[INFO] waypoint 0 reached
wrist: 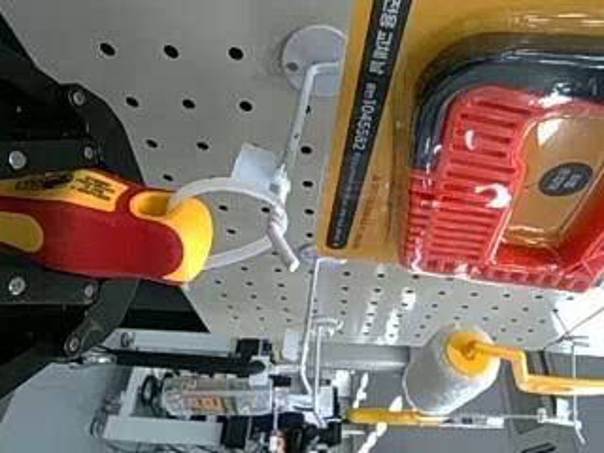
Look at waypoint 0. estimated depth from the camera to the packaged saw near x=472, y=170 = 0.11 meters.
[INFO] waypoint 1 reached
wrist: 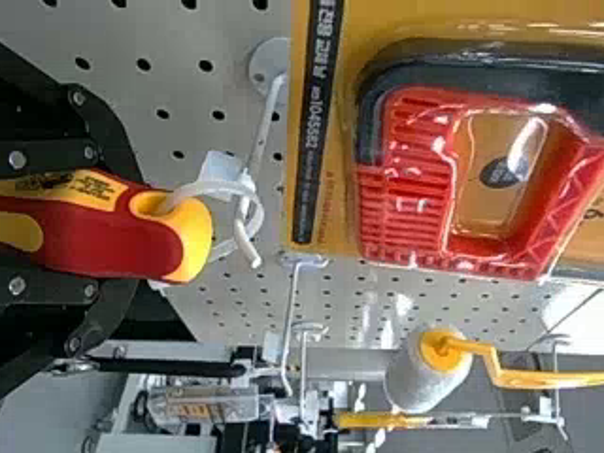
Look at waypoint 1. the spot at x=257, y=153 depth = 0.17 meters.
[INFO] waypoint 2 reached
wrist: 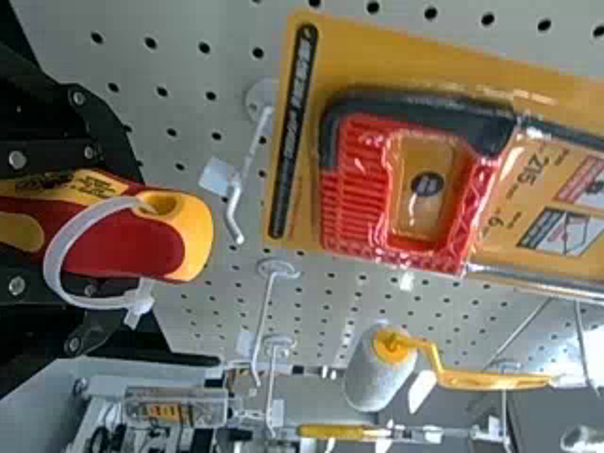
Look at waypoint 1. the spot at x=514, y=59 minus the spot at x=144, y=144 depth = -0.15 meters.
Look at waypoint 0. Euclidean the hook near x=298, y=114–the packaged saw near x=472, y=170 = 0.08 meters.
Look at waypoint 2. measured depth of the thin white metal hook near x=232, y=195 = 0.20 meters.
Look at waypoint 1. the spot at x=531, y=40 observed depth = 0.09 meters.
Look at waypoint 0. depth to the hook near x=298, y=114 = 0.16 meters.
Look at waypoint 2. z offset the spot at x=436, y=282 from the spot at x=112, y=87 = 0.12 meters.
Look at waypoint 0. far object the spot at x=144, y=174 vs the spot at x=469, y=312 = The spot at x=469, y=312.
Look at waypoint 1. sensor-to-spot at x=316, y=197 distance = 0.15 meters.
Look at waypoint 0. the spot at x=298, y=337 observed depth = 0.29 meters.
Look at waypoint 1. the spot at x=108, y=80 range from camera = 0.20 meters.
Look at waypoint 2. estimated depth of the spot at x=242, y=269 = 0.38 meters.
